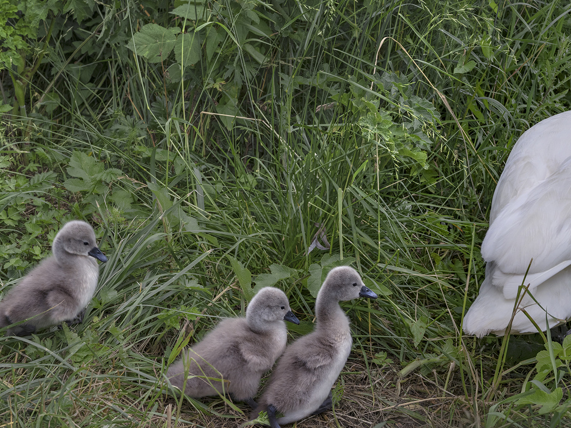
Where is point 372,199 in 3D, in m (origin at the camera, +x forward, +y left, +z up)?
(6.24, -0.41, 0.07)

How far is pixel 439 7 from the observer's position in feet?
24.5

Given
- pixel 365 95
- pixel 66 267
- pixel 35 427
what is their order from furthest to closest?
pixel 365 95
pixel 66 267
pixel 35 427

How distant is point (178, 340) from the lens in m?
5.44

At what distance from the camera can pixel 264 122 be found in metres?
7.55

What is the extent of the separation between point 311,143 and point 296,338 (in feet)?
3.15

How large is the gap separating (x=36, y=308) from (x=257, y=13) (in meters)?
2.34

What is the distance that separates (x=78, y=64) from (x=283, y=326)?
3081 millimetres

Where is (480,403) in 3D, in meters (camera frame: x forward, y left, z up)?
(5.23, -0.77, -0.74)

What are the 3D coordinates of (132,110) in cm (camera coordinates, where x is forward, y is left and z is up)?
(801, 91, 61)

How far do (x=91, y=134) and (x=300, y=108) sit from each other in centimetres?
119

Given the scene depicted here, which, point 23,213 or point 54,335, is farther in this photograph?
point 23,213

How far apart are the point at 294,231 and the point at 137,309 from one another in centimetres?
79

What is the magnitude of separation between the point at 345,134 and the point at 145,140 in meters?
1.59

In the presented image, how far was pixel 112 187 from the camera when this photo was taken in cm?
695

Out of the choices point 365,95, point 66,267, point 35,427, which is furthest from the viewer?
point 365,95

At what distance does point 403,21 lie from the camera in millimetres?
7523

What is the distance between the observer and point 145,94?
24.1 ft

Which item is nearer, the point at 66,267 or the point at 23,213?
the point at 66,267

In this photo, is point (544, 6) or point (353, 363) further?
point (544, 6)

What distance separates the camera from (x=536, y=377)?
5.15 meters

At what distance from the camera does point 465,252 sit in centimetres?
638

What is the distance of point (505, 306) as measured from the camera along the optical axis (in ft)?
16.7
